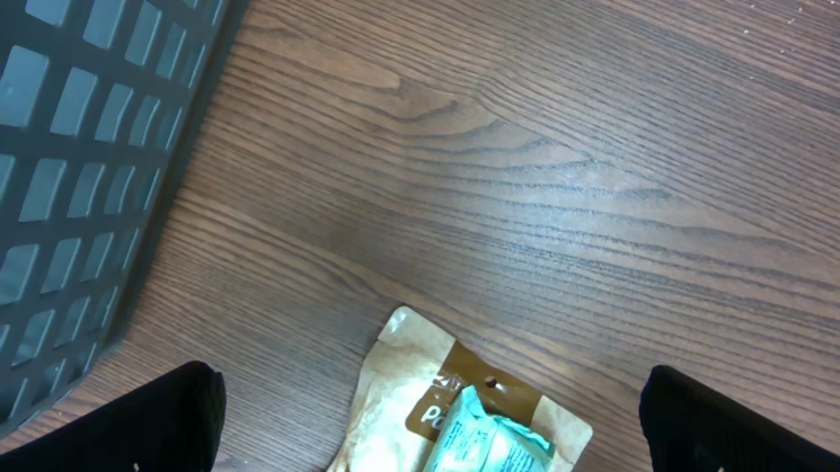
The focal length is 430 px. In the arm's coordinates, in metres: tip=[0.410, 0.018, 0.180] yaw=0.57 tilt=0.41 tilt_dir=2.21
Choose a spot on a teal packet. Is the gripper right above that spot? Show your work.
Teal packet: pixel (486, 443)
Going straight down, the gripper lands at: (429, 276)
Error right in the picture ~ 0.035 m
Error up in the picture ~ -0.094 m
Picture right, in the arm's axes = (cos(yaw), sin(yaw)) = (cos(0.57), sin(0.57)) = (0.842, 0.540)
Picture up, in the arm's axes = (-sin(yaw), cos(yaw)) = (-0.540, 0.842)
Move = error right * picture right + error up * picture up = 0.035 * (0.842, 0.540) + (-0.094) * (-0.540, 0.842) = (0.080, -0.060) m
Target = tip + move = (0.410, 0.018) + (0.080, -0.060) = (0.490, -0.042) m
Length of the move = sqrt(0.080**2 + (-0.060)**2) = 0.100 m
Lined up (within 0.02 m)? 0.100 >= 0.02, so no
